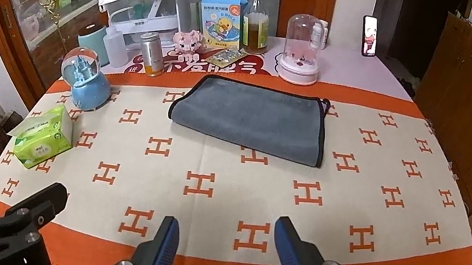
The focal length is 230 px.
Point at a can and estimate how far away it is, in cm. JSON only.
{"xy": [150, 40], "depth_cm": 49.7}
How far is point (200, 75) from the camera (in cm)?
56.5
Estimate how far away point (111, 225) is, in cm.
31.9
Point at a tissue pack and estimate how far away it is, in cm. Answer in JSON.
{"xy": [44, 136], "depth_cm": 36.1}
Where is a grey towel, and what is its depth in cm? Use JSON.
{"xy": [281, 124], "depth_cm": 43.8}
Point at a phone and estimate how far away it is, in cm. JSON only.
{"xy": [369, 38], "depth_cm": 65.7}
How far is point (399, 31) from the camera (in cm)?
219.9
